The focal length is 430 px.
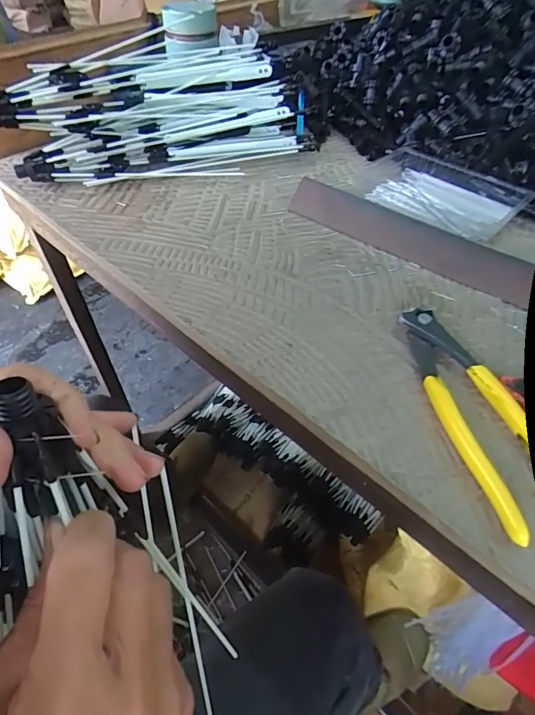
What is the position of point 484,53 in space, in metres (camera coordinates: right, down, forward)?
(0.242, -0.340, 0.479)

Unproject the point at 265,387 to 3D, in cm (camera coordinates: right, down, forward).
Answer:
(-0.2, 2.0, 28.7)

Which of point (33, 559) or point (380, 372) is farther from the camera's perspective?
point (380, 372)

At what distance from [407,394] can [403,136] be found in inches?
13.73

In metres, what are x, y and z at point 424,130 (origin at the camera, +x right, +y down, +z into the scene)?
(0.178, -0.256, 0.484)

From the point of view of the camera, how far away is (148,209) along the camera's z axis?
425mm

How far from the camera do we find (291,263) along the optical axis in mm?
376

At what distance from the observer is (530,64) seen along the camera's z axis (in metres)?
0.471

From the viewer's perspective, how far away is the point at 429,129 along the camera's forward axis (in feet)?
1.576

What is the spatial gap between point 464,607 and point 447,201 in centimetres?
51.3

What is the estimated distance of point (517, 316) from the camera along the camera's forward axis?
0.339 metres

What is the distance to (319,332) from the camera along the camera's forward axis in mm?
317

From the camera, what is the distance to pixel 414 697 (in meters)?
0.742

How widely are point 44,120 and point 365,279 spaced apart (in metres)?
0.345

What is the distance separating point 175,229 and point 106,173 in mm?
118

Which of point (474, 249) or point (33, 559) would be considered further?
point (474, 249)

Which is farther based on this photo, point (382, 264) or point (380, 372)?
point (382, 264)

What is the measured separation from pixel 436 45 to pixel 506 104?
11.7 cm

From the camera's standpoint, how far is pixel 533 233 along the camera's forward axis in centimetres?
41.7

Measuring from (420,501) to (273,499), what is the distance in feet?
2.363

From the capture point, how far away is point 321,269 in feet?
1.213

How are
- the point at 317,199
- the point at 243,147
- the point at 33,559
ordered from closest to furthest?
the point at 33,559
the point at 317,199
the point at 243,147

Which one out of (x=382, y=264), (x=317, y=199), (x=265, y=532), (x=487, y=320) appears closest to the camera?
(x=487, y=320)
